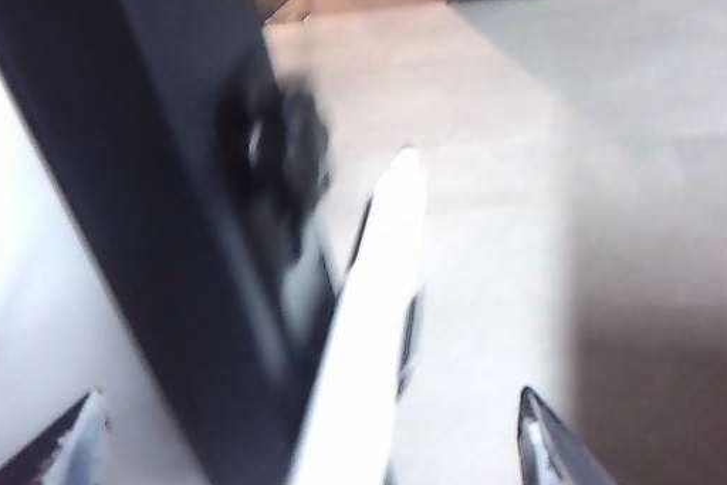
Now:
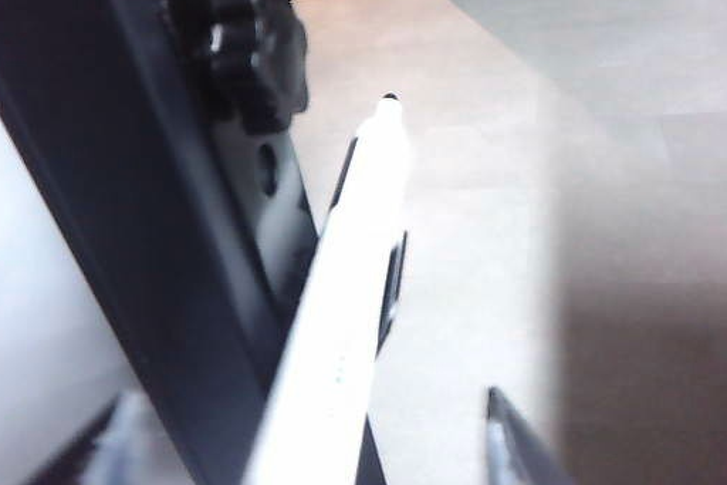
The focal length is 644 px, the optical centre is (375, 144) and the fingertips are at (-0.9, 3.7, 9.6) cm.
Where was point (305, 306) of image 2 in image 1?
[327, 367]
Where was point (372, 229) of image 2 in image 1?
[390, 283]
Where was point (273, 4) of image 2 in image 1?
[301, 113]
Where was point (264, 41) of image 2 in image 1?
[293, 147]
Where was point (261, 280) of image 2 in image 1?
[286, 340]
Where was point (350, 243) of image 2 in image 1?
[369, 301]
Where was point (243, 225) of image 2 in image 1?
[271, 292]
